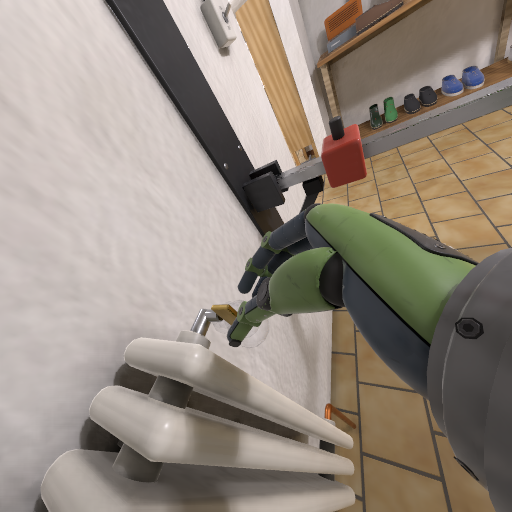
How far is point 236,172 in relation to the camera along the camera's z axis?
0.472 m

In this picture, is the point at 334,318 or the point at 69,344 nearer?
the point at 69,344

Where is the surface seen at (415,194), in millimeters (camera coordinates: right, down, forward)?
(1056, -407, 1319)

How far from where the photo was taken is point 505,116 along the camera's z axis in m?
1.382

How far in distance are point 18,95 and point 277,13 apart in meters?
2.054

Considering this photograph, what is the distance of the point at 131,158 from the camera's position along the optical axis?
0.277m

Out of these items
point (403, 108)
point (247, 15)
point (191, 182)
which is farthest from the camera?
point (403, 108)

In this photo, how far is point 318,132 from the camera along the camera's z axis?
75.46 inches

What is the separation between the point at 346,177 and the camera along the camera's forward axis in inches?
15.63

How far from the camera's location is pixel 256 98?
2.184 feet

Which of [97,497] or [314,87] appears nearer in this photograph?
[97,497]

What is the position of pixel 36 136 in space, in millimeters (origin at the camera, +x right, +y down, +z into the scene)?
(-220, -120, 199)

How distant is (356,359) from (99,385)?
95.0cm

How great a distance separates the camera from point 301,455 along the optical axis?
266mm

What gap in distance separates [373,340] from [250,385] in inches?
7.11

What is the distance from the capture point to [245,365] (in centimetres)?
41.1

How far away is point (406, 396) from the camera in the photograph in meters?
0.720

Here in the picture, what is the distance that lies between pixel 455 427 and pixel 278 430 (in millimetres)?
580

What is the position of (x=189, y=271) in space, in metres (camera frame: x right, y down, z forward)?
(-0.110, 0.026, 0.330)

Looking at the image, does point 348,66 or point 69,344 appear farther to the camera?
point 348,66

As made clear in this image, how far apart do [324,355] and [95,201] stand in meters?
0.916

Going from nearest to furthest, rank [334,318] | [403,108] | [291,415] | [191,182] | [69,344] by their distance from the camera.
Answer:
[69,344], [291,415], [191,182], [334,318], [403,108]

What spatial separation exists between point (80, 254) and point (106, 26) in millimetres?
323
